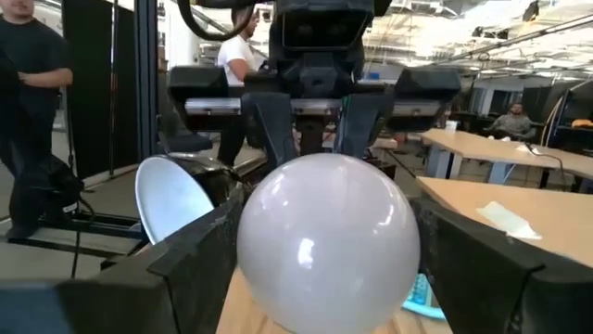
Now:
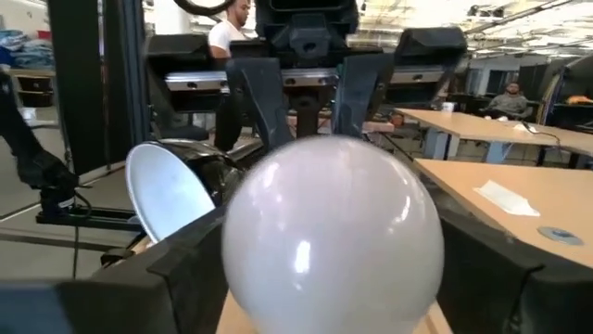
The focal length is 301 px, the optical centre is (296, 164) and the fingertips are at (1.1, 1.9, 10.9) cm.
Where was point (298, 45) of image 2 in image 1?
[307, 81]
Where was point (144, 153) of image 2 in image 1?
[153, 166]
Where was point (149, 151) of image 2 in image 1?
[159, 164]
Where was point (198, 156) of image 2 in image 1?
[205, 170]
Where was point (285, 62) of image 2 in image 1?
[294, 93]
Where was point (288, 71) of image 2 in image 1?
[297, 101]
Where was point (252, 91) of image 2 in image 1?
[264, 121]
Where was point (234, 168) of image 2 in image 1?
[239, 182]
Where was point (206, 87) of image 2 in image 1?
[220, 111]
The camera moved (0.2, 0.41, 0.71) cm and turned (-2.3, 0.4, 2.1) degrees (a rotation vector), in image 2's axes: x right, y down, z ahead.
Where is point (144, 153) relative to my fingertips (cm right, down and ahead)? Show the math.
Same point in image 1: (153, 166)
Lens distortion: small
With the camera's turn undone = (153, 166) rotated by (2.3, -0.4, -2.1) degrees = (150, 159)
Shift in x = 150 - 144 = 6 px, too small to triangulate
Depth by eye ~ 25.7 cm
Right of the camera = (x - centre x) * depth / focal length = (144 - 296) * 25.7 / 301 = -13.0 cm
Down from the camera = (y - centre y) * depth / focal length = (153 - 164) * 25.7 / 301 = -0.9 cm
Offset = (right, down, depth) - fingertips = (-13.0, -0.9, 25.7) - (1.1, 1.9, 10.9) = (-14.1, -2.8, 14.8) cm
Would the fingertips close on that exact spot? no
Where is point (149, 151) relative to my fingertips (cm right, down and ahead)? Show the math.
Same point in image 1: (159, 164)
Lens distortion: small
With the camera's turn undone = (159, 164) rotated by (2.3, -0.4, -2.1) degrees = (156, 157)
Shift in x = 156 - 149 = 7 px, too small to triangulate
Depth by eye ~ 25.2 cm
Right of the camera = (x - centre x) * depth / focal length = (149 - 296) * 25.2 / 301 = -12.3 cm
Down from the camera = (y - centre y) * depth / focal length = (151 - 164) * 25.2 / 301 = -1.1 cm
Offset = (right, down, depth) - fingertips = (-12.3, -1.1, 25.2) - (1.1, 1.9, 10.9) = (-13.4, -3.0, 14.3) cm
Would the fingertips close on that exact spot? no
